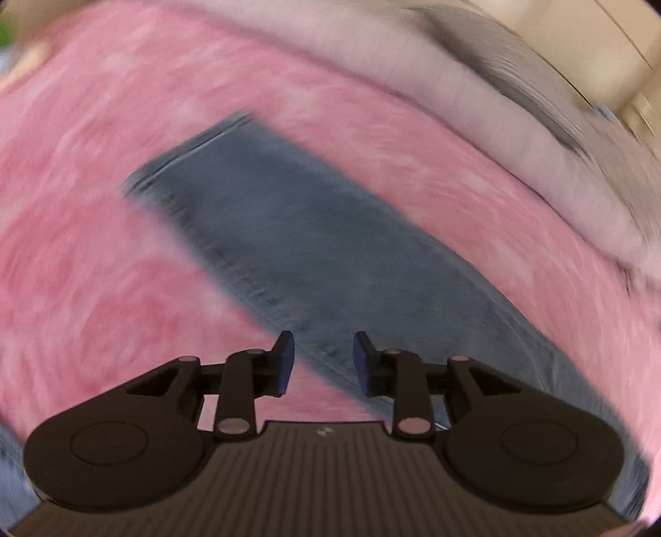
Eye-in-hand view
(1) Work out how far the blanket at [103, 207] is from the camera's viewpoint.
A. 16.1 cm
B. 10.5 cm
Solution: A.
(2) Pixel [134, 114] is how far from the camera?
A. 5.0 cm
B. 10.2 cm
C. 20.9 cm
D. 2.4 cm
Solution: C.
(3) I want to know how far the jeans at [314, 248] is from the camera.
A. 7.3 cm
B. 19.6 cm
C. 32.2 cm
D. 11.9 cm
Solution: B.
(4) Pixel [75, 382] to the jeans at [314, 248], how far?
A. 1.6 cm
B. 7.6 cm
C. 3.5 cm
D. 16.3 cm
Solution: D.
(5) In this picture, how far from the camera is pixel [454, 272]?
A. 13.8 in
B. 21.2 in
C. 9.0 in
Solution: C.
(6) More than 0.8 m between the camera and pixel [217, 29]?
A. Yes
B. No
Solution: B.
